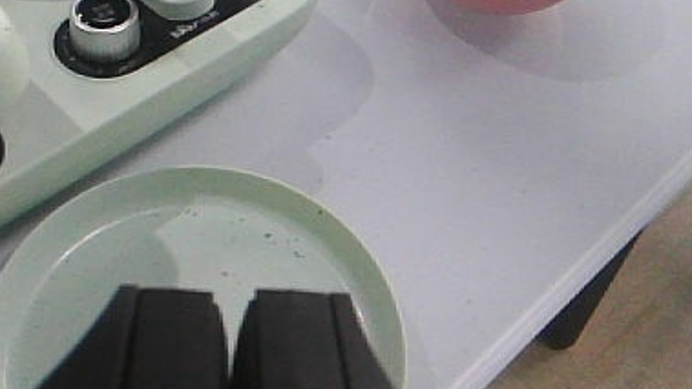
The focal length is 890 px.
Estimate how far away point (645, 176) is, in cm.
48.1
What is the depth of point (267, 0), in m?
0.470
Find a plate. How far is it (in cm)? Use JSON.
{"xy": [223, 232], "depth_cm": 44.1}
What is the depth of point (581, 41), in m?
0.545
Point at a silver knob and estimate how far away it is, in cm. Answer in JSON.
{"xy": [106, 19], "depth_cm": 42.6}
